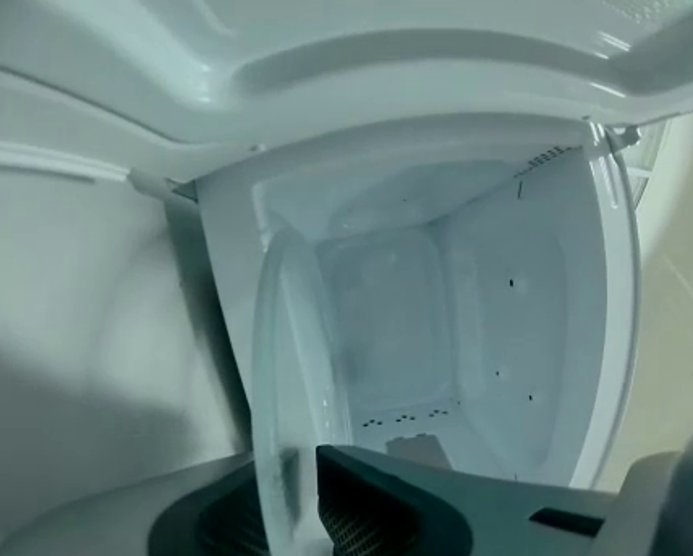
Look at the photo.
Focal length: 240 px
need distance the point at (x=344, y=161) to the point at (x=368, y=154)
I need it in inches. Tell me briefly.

Best guess: 0.5 inches.

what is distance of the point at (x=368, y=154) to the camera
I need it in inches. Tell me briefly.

5.3 inches.

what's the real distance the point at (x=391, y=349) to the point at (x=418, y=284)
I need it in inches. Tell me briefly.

3.7 inches

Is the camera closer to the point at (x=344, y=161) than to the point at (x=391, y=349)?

yep

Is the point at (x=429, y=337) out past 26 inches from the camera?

nope

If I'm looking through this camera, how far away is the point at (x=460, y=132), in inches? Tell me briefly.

It's about 4.7 inches away.

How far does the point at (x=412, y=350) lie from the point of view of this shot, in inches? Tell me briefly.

I'd say 13.1 inches.

